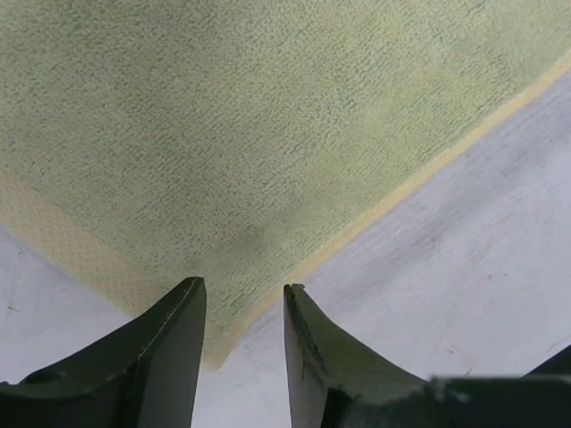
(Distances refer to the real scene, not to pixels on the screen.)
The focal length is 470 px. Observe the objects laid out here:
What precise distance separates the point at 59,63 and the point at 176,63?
0.097 feet

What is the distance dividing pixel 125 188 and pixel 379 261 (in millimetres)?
103

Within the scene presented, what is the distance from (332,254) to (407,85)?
6.5cm

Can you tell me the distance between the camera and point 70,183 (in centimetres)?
13.2

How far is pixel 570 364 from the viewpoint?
0.934 ft

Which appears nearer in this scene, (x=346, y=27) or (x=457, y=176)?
(x=346, y=27)

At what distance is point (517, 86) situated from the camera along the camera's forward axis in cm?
16.5

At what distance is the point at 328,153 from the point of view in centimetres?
15.5

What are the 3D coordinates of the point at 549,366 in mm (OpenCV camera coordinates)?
(156, 90, 277)

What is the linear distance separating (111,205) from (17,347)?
66 mm

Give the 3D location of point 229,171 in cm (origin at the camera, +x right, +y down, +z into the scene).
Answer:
(-1.8, -1.3, 14.7)

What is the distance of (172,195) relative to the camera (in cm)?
14.5

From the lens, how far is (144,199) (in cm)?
14.2

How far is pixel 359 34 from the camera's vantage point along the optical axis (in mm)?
138

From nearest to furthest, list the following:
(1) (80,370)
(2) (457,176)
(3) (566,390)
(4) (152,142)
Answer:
(3) (566,390) → (1) (80,370) → (4) (152,142) → (2) (457,176)

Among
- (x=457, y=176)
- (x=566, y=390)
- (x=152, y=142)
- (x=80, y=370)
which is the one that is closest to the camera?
(x=566, y=390)

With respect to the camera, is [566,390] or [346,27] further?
[346,27]

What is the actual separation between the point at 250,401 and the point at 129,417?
155mm

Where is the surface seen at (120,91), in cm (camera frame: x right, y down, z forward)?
(-4.5, -3.3, 12.4)

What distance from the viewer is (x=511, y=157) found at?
0.182m

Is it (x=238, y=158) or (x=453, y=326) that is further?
(x=453, y=326)

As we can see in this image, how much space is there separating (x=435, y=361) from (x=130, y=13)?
0.688ft

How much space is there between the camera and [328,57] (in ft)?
0.455
